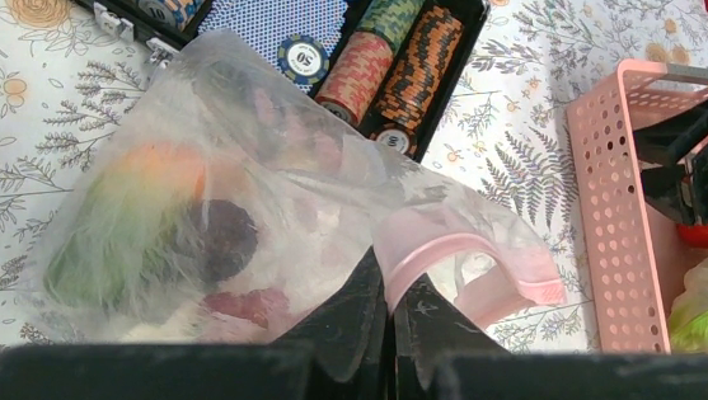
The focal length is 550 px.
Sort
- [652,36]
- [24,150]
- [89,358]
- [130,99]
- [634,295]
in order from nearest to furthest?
1. [89,358]
2. [24,150]
3. [130,99]
4. [634,295]
5. [652,36]

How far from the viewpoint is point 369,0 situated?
46.5 centimetres

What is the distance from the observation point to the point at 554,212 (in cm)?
50.8

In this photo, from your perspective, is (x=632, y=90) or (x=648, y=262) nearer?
(x=648, y=262)

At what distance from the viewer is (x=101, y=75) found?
0.40 meters

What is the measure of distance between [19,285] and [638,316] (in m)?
0.46

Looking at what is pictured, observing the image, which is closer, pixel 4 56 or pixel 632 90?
pixel 4 56

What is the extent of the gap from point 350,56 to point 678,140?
0.28m

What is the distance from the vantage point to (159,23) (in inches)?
15.23

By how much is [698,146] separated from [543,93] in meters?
0.15

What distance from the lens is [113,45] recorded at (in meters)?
0.41

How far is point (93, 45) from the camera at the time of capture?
0.41 metres

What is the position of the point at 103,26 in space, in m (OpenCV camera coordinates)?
(-0.170, -0.119, 0.383)

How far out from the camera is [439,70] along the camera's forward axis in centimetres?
45.1

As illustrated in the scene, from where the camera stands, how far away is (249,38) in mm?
415

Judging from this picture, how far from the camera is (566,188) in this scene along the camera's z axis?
0.52 m

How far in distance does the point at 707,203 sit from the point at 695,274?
98 millimetres

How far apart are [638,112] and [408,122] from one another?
0.30 meters

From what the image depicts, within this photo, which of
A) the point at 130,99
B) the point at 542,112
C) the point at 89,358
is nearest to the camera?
the point at 89,358

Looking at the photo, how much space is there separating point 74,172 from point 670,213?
0.49 meters

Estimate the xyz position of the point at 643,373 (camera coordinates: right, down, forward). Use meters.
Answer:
(0.018, 0.011, 0.032)

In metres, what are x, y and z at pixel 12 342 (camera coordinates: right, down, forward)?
(-0.210, 0.088, 0.355)

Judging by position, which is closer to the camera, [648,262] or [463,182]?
[648,262]
